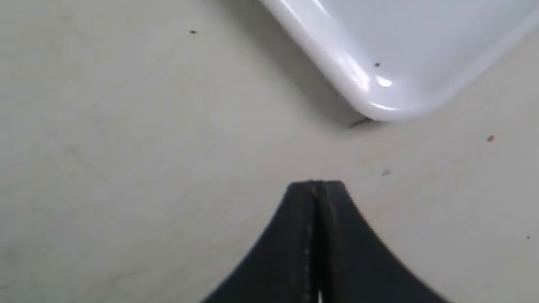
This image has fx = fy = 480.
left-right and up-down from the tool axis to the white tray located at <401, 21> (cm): 4 right, then 3 up
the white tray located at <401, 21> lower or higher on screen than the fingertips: higher
